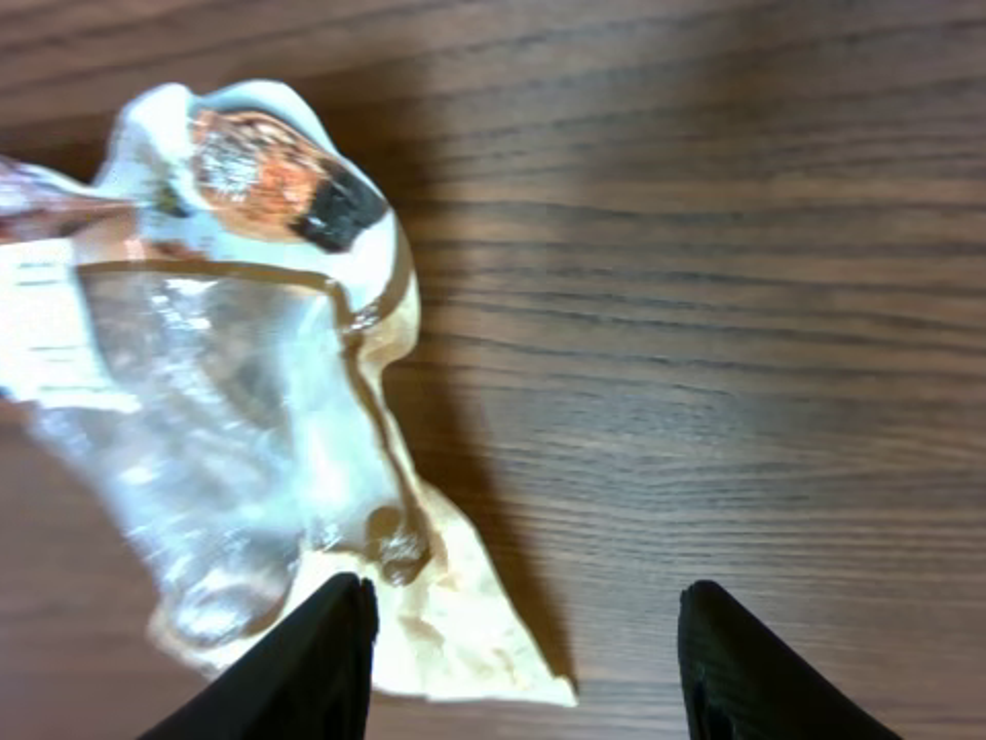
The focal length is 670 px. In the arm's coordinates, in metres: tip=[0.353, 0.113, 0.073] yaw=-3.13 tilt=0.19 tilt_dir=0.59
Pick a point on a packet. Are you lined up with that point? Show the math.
Packet: at (173, 305)
Where the gripper would land: (593, 346)
Error right in the picture: about -0.090 m
Error up in the picture: about 0.017 m
Picture right, in the arm's axes = (cos(yaw), sin(yaw)) = (cos(-3.13), sin(-3.13)) = (-1.000, -0.012)
Picture up, in the arm's axes = (-sin(yaw), cos(yaw)) = (0.012, -1.000)
Move = error right * picture right + error up * picture up = -0.090 * (-1.000, -0.012) + 0.017 * (0.012, -1.000) = (0.090, -0.016) m
New position = tip + move = (0.353, 0.113) + (0.090, -0.016) = (0.443, 0.097) m
Distance to move = sqrt(0.090^2 + (-0.016)^2) = 0.091 m
Lined up (within 0.02 m)? 0.091 >= 0.02, so no
